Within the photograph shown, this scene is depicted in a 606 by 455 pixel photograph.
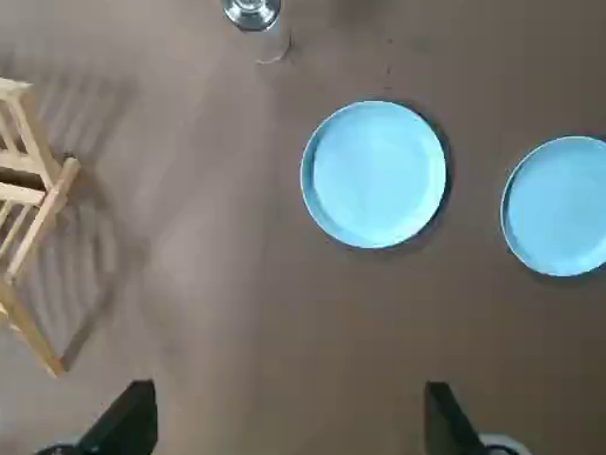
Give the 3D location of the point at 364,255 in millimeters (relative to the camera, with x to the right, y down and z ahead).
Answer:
(83, 38, 609)

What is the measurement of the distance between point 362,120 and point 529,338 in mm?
384

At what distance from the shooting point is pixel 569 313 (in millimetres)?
623

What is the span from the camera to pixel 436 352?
632mm

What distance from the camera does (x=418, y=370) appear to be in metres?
0.637

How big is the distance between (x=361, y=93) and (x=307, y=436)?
483 mm

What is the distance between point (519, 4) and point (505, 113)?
0.134 meters

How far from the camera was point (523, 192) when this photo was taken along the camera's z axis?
0.594m

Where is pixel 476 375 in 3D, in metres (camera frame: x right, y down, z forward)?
(0.248, 0.211, 0.639)

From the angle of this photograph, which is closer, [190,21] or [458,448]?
[458,448]

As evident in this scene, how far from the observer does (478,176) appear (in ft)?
1.941

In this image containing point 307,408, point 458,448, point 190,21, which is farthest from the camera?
point 307,408

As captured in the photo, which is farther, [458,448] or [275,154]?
[275,154]

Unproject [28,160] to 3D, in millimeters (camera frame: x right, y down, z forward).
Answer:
(-324, -79, 546)

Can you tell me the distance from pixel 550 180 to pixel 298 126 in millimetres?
341

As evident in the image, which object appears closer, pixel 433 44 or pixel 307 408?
pixel 433 44

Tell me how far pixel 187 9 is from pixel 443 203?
404 millimetres

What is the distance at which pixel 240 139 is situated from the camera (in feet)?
1.910

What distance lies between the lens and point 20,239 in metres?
0.549

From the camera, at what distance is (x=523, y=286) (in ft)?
2.023

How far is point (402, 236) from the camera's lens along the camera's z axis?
1.961 feet

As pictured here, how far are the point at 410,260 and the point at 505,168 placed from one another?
174 millimetres

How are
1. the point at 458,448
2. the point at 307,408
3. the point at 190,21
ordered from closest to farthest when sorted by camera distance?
the point at 458,448 < the point at 190,21 < the point at 307,408
